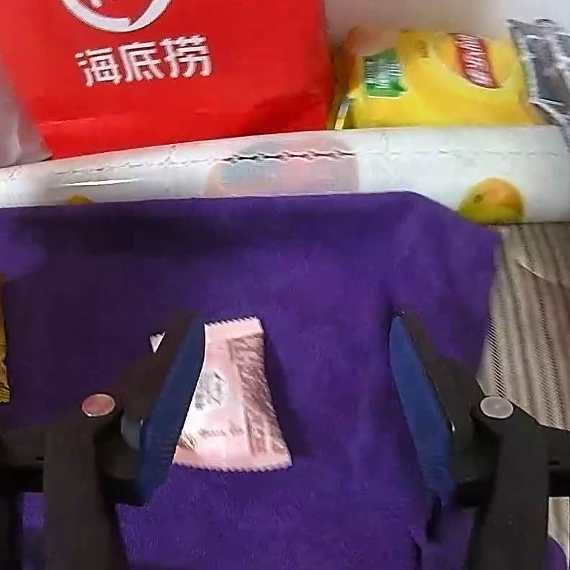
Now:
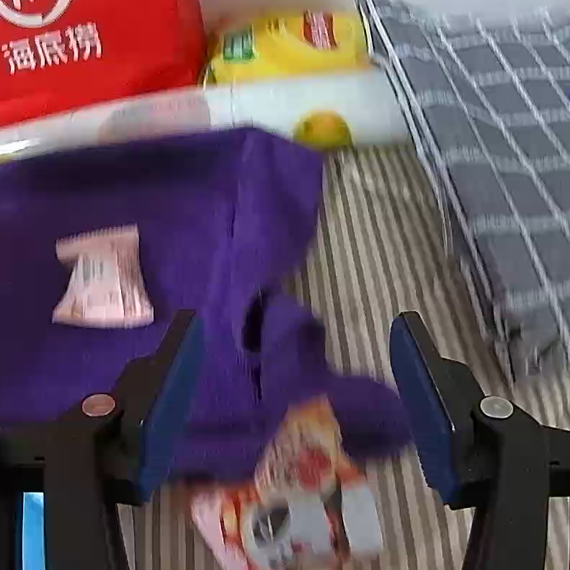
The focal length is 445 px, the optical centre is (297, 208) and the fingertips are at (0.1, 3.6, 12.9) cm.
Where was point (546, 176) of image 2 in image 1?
out of view
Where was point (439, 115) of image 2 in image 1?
out of view
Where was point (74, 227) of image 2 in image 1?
[172, 306]
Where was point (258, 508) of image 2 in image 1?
out of view
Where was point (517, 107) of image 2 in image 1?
out of view
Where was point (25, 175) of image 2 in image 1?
[108, 225]
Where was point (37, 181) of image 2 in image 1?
[123, 235]
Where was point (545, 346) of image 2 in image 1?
out of view
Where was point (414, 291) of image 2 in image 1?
out of view
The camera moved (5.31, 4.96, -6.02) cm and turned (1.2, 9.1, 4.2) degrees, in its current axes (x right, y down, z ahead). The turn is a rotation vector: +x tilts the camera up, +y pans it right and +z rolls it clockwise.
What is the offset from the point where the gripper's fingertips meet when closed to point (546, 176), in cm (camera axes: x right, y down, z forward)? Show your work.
Match in image 1: out of view, so can't triangulate
Depth by eye ≈ 25.4 cm
Right of the camera ≈ 16.0 cm
Down from the camera ≈ -2.1 cm
Offset = (right, down, depth) - fingertips = (16.0, -2.1, 25.4) - (0.1, 3.6, 12.9) = (15.9, -5.7, 12.5) cm
Is that point where the fingertips would close? no
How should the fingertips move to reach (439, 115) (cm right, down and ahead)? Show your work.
Match in image 1: out of view, so can't triangulate
Depth by eye ≈ 24.7 cm
Right of the camera ≈ 8.3 cm
Down from the camera ≈ -5.5 cm
Offset = (right, down, depth) - fingertips = (8.3, -5.5, 24.7) - (0.1, 3.6, 12.9) = (8.2, -9.1, 11.8) cm
Is that point where the fingertips would close? no
